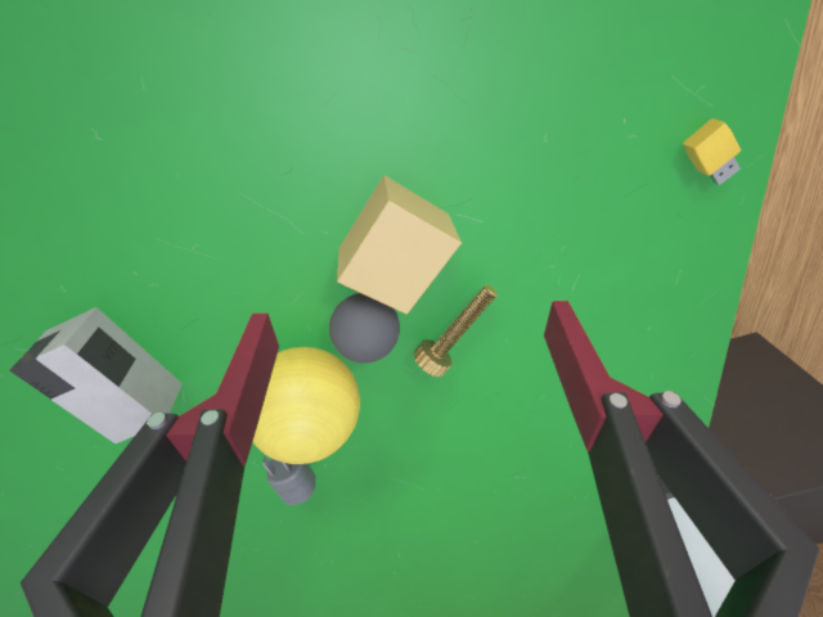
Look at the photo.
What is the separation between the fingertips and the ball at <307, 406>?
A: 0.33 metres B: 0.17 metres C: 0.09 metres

C

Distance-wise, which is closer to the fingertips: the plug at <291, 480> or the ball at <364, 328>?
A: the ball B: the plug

A

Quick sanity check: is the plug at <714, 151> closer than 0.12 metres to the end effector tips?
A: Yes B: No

B

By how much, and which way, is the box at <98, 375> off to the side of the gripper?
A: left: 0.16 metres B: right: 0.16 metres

A

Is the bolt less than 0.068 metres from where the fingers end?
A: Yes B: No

B

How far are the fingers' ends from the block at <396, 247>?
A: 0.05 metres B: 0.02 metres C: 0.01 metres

A

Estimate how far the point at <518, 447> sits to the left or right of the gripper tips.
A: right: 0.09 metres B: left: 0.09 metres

A

